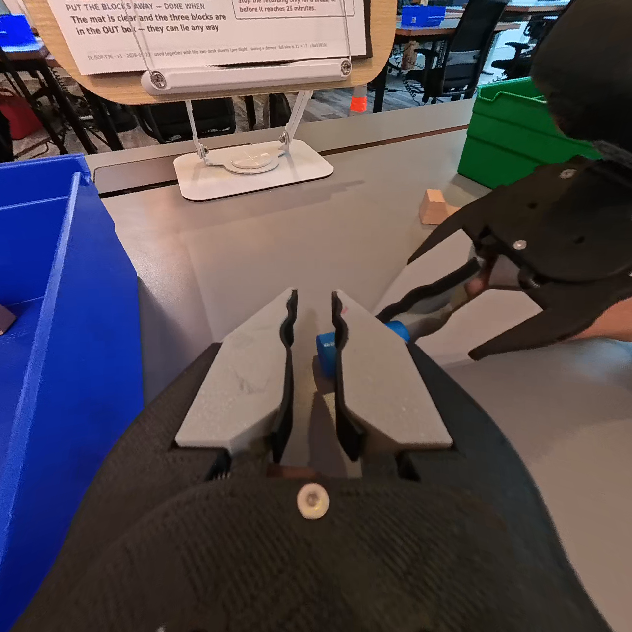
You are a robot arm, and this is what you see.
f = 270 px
What's the camera depth reading for the spot at pixel (26, 282)? Roughly is fine. 9 in.
what's the real distance the spot at pixel (225, 384) to the spot at pixel (160, 23)
Roughly is fine. 13 in.
Is the spot at pixel (56, 539) more remote from the camera than the spot at pixel (430, 177)? No.
Now find how far the spot at pixel (56, 539) is from the spot at pixel (26, 282). Roughly is fine. 10 in.
